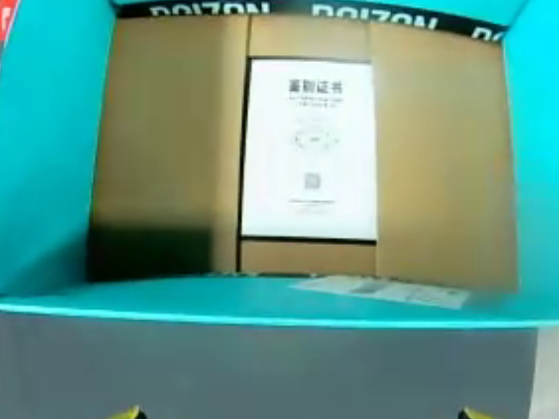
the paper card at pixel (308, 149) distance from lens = 36 centimetres
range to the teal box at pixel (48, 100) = 28 centimetres
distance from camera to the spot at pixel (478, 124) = 35 centimetres
